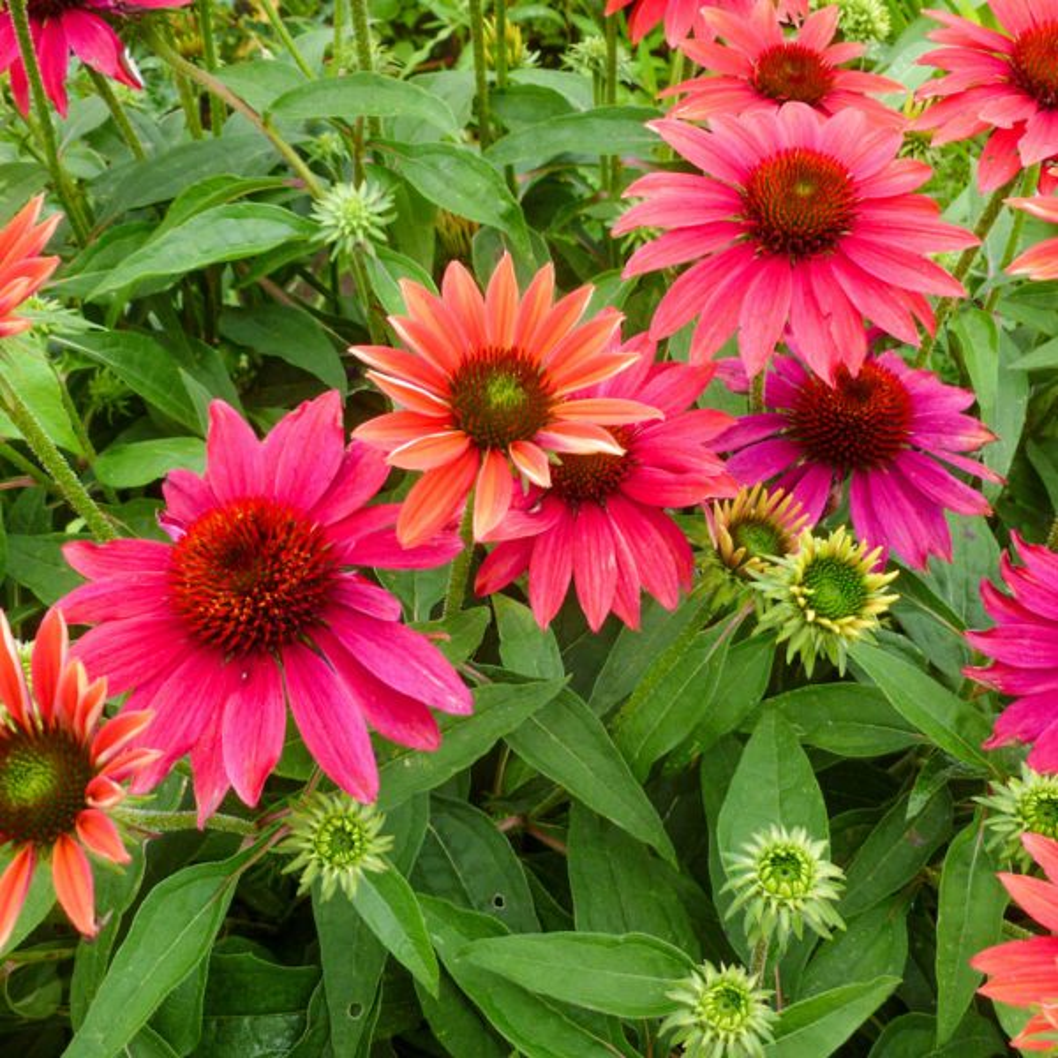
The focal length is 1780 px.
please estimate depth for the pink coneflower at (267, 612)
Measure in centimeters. 43.4 cm
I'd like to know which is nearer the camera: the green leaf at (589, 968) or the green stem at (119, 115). the green leaf
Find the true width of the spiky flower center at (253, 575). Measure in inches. 1.6 in
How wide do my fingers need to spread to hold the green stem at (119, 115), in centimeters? 0.5 cm
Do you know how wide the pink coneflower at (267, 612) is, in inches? 3.9 in
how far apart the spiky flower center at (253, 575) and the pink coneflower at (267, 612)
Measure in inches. 0.4 in
